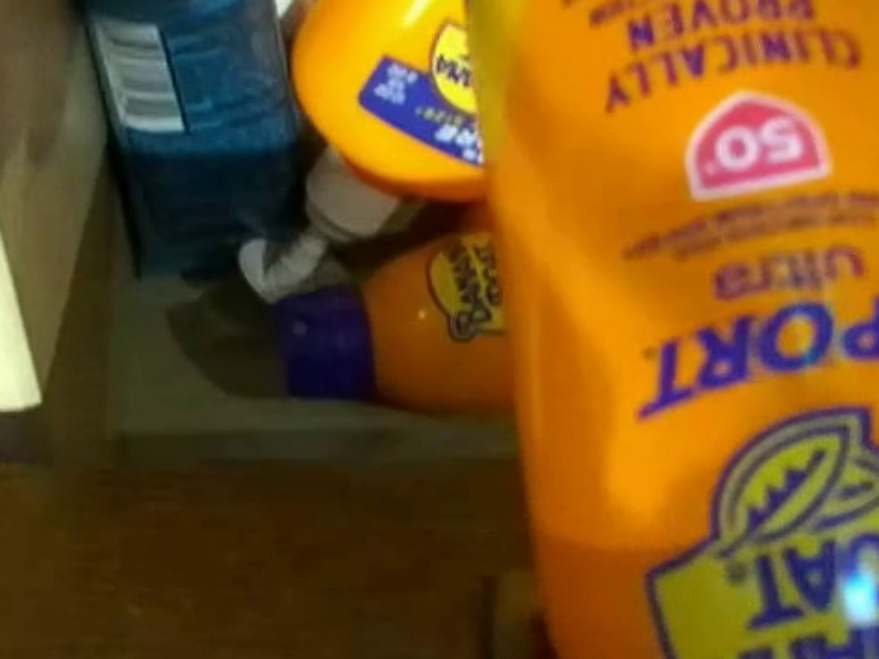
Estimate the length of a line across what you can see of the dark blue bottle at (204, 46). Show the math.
Physical span ≈ 4.8 cm
Opposite edges: (94, 65), (281, 33)
Span in the image = √((281 − 94)² + (65 − 33)²) = 190 px
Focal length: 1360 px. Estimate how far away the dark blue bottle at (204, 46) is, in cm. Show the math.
Distance = focal length × physical span ÷ span in the image = 1360 × 4.8 ÷ 190 = 34.4 cm
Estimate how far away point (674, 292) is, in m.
0.142
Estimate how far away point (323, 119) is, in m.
0.369
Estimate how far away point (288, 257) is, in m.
0.411
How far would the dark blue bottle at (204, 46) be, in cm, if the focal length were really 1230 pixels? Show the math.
Distance = focal length × physical span ÷ span in the image = 1230 × 4.8 ÷ 190 = 31.1 cm
